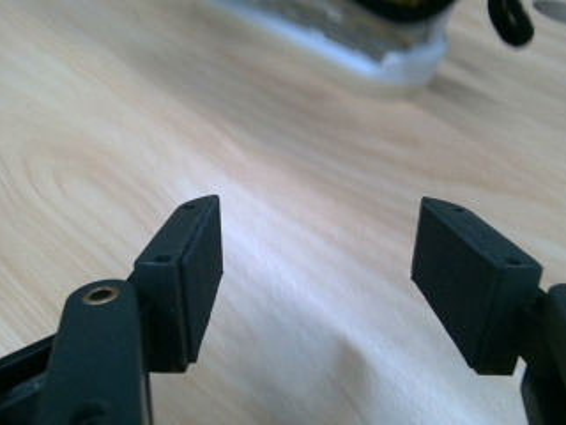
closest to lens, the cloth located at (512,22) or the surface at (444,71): The cloth located at (512,22)
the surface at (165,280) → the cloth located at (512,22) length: 21.0cm
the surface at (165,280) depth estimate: 6.9cm
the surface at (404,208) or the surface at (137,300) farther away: The surface at (404,208)
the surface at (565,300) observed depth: 6.5cm
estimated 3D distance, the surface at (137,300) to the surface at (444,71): 23.7cm
